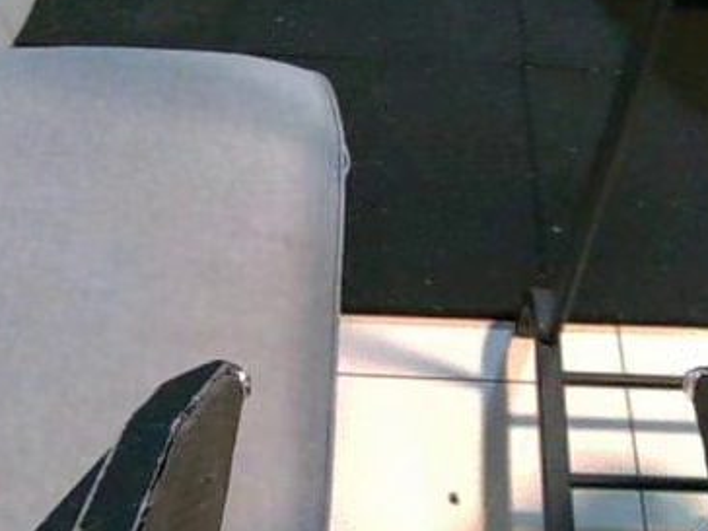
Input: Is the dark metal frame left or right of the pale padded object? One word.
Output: Right
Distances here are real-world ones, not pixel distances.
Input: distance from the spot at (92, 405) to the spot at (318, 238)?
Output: Approximately 20.3 centimeters.
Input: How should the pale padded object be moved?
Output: Grip it gently, avoid scratching
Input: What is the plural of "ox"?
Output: Oxen
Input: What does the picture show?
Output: A pale, padded-looking object with a rounded corner sits beside a dark mat, pale floor tiles and a dark metal frame, with gripper fingers at the lower edge.
